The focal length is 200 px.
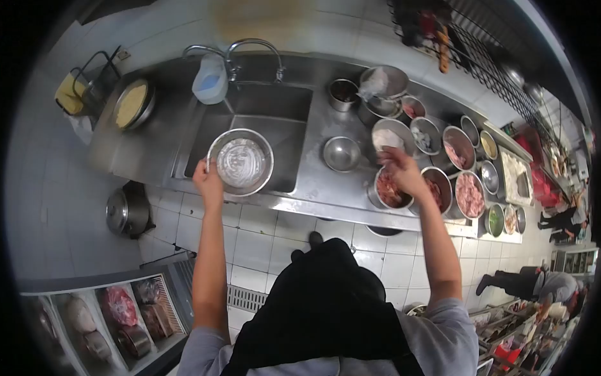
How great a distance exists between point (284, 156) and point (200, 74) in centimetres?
59.5

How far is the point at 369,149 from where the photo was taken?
0.73m

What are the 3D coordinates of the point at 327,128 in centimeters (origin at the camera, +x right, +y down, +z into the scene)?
(10.3, -23.4, 73.7)

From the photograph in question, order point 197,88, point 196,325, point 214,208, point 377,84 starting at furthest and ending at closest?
1. point 197,88
2. point 377,84
3. point 214,208
4. point 196,325

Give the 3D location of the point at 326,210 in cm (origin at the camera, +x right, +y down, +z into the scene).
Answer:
(8.8, 7.6, 65.9)

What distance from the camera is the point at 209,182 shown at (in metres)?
0.43

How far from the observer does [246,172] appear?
23.81 inches

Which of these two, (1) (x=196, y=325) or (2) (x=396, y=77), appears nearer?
(1) (x=196, y=325)

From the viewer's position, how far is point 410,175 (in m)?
0.40

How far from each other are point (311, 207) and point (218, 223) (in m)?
0.33

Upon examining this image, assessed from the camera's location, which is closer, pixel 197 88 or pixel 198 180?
pixel 198 180

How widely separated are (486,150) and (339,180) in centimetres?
78.0

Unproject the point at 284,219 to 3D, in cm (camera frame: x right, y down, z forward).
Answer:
(-12.0, 23.5, 144.8)

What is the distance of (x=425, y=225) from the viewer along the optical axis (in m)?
0.38

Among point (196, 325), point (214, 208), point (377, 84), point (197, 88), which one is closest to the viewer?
point (196, 325)

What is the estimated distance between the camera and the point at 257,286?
4.252 ft

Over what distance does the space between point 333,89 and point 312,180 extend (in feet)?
1.20

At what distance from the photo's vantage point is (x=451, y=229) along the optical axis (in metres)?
0.60

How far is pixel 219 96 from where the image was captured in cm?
69.8

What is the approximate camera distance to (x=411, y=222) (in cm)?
62.5

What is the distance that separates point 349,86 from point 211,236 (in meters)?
0.69

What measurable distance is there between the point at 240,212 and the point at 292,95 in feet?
3.04

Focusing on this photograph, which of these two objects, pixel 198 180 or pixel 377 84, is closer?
pixel 198 180
